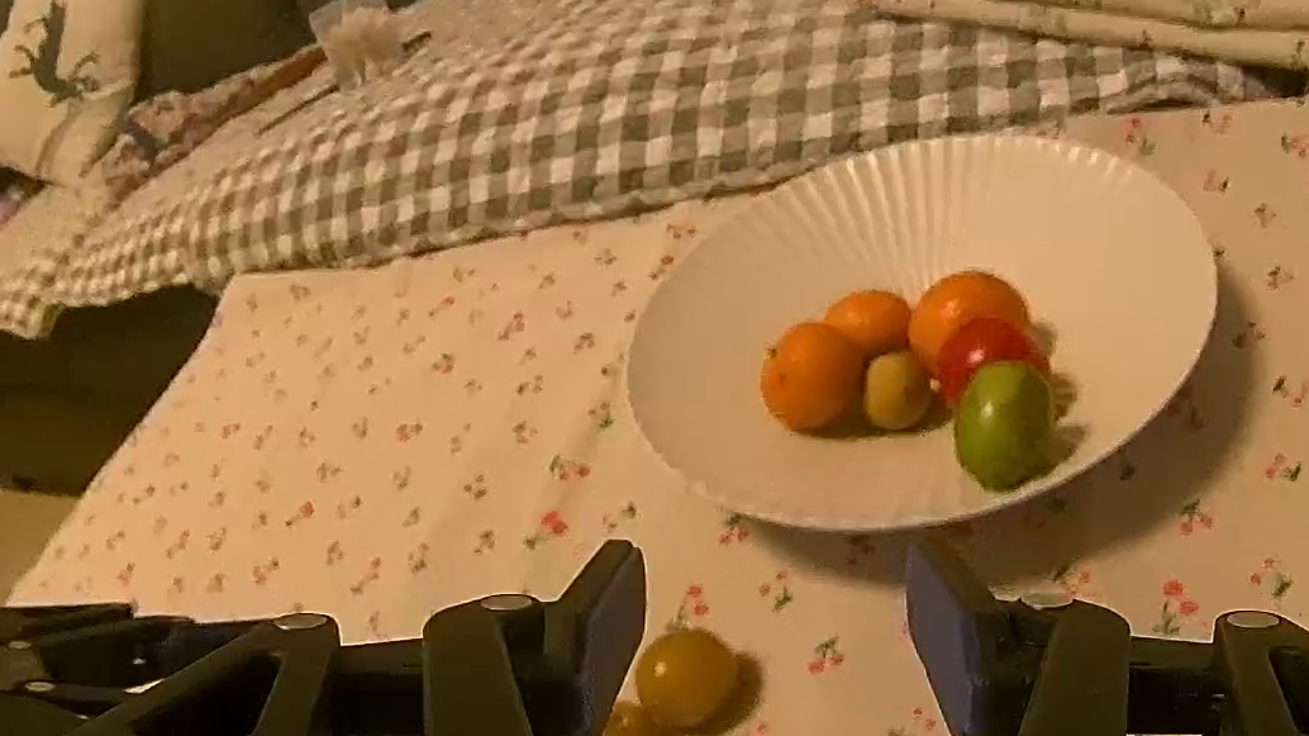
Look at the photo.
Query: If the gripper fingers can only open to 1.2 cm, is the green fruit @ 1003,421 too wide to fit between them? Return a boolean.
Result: True
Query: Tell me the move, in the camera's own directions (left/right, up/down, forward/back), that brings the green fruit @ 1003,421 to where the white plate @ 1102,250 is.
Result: Right: 6.2 cm; up: 5.5 cm; forward: 9.3 cm
